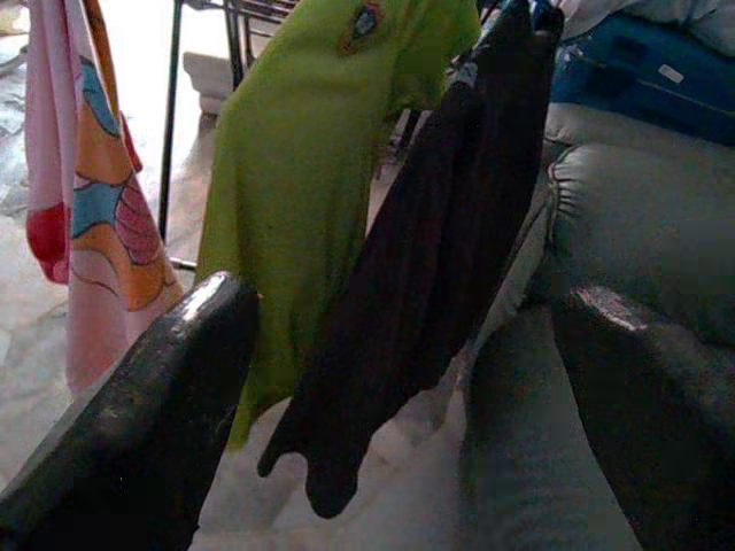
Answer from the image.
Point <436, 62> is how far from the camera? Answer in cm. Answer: 38.4 cm
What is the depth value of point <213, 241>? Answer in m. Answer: 0.340 m
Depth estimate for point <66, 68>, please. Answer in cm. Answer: 30.8 cm
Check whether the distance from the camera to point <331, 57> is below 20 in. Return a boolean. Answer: True
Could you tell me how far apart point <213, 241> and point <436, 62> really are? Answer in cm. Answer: 23.3 cm
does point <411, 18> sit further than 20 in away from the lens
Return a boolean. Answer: False
